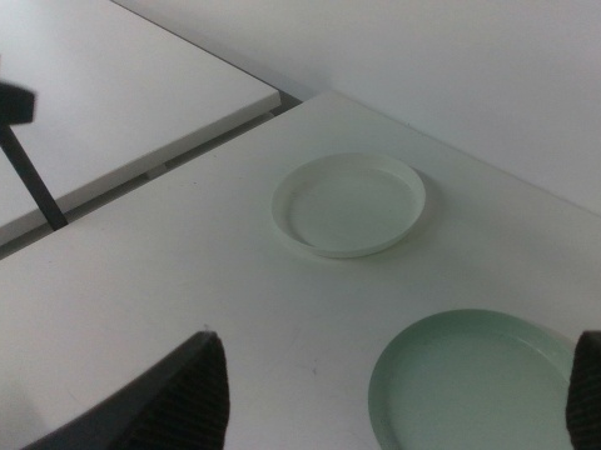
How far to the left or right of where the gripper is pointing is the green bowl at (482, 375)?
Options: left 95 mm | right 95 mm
right 95 mm

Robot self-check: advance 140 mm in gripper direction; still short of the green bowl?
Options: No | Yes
Yes

